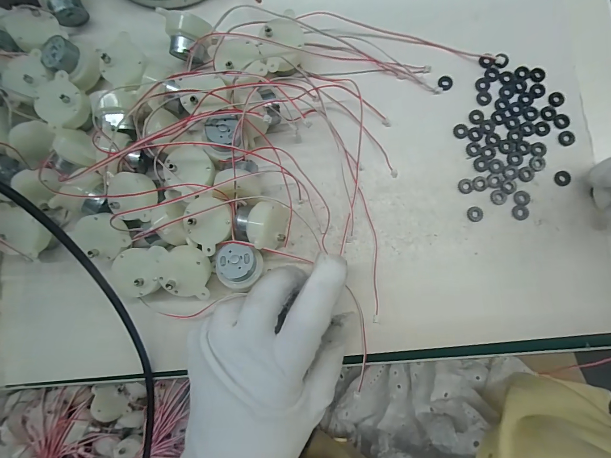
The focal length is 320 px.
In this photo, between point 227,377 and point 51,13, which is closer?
point 227,377

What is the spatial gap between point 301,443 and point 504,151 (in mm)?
237

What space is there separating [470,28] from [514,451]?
28.9 centimetres

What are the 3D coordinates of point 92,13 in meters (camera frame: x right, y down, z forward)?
(-0.173, -0.176, 0.257)

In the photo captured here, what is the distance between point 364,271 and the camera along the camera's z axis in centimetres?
22.2

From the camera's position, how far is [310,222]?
0.232 metres

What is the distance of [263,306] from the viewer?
0.611 feet

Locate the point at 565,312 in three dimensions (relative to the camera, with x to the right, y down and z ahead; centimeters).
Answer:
(17.8, 5.7, 21.7)

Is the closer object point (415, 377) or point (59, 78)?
point (59, 78)

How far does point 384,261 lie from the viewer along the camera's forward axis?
222 millimetres

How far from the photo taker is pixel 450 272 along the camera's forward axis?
8.71 inches

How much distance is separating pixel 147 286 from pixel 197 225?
0.168 ft

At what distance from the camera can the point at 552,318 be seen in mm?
218

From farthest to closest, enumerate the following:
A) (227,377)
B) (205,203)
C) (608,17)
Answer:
(608,17), (205,203), (227,377)

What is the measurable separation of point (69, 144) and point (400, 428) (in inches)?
14.02

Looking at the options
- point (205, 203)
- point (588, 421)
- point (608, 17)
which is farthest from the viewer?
point (588, 421)

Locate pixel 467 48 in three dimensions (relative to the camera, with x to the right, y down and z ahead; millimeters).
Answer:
(121, -135, 236)

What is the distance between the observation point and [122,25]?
0.855ft

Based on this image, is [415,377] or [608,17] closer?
[608,17]

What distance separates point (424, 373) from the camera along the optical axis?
31.1 centimetres

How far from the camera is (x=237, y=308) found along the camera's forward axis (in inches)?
7.50

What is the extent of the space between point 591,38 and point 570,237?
5.90 inches

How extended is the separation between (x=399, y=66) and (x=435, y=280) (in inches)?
6.15
